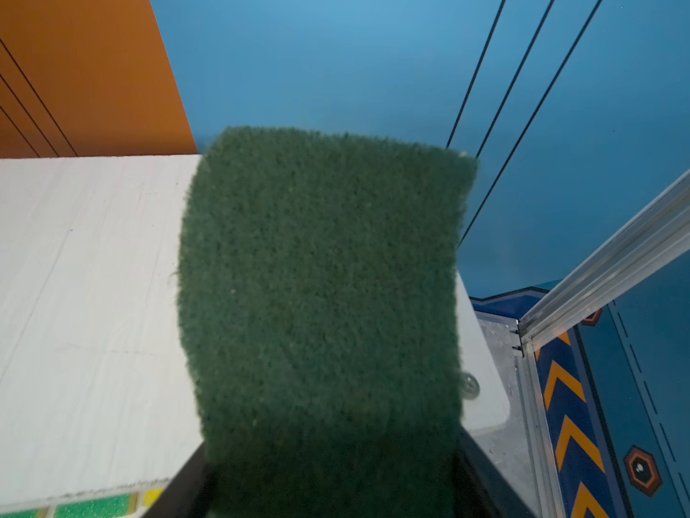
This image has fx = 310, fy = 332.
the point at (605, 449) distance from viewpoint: 43 centimetres.
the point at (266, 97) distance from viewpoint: 35 centimetres.
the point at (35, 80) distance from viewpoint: 38 centimetres.
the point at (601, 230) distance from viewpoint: 43 centimetres.
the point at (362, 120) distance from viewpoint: 36 centimetres.
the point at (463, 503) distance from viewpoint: 8 centimetres.
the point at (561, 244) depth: 45 centimetres.
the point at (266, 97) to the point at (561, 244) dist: 44 centimetres.
